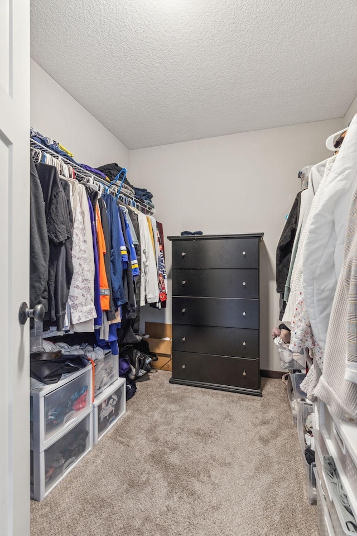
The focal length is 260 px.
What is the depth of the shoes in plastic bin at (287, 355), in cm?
196.3
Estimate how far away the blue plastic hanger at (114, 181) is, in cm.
221.6
